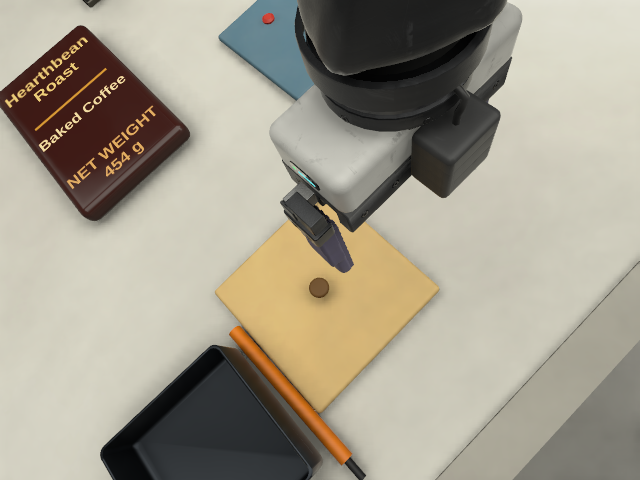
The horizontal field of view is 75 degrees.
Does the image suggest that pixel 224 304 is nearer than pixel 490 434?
No

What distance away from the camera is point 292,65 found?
51.0 cm

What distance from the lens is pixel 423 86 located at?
0.446ft

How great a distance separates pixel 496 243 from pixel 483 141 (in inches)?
10.29

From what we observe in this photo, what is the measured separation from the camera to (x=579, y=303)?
14.95 inches

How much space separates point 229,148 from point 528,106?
33.7 cm

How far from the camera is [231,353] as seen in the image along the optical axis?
0.392 meters

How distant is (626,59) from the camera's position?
443mm

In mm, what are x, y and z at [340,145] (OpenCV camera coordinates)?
(8, -38, 167)

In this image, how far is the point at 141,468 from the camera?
396mm

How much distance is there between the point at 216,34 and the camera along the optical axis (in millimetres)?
562

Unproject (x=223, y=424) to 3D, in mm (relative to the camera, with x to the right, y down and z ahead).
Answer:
(-92, 177, 401)

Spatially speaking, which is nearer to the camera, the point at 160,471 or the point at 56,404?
the point at 160,471

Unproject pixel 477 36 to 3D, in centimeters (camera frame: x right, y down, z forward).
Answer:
(5.1, -6.6, 13.5)

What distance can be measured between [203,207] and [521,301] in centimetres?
34.8

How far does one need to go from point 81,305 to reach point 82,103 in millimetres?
255

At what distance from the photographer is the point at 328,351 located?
1.312ft

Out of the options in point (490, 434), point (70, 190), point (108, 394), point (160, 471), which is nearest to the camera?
point (490, 434)

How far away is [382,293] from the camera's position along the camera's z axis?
1.336 feet

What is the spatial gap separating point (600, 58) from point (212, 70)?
0.451m

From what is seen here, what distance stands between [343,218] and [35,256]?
0.474 meters

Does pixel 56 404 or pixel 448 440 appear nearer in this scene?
pixel 448 440

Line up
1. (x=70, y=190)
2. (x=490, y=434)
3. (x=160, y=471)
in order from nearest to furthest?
1. (x=490, y=434)
2. (x=160, y=471)
3. (x=70, y=190)
